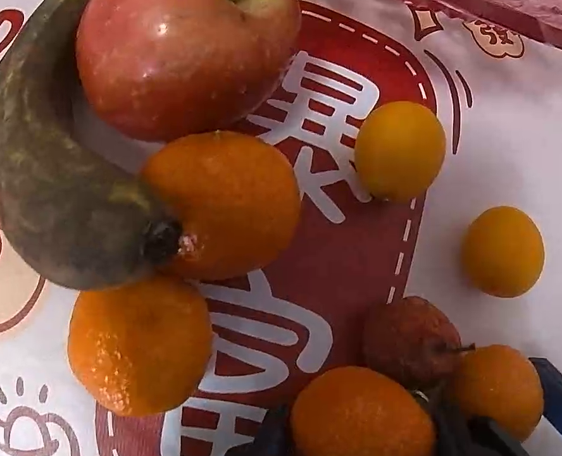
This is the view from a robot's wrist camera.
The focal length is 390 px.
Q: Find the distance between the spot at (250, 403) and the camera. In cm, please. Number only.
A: 11.8
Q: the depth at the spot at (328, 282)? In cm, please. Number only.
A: 13.2
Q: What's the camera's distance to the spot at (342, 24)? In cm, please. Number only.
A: 15.6
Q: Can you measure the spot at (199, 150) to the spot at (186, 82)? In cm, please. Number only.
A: 1.8
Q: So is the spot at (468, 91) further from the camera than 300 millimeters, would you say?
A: No
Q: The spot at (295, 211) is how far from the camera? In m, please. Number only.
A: 0.104
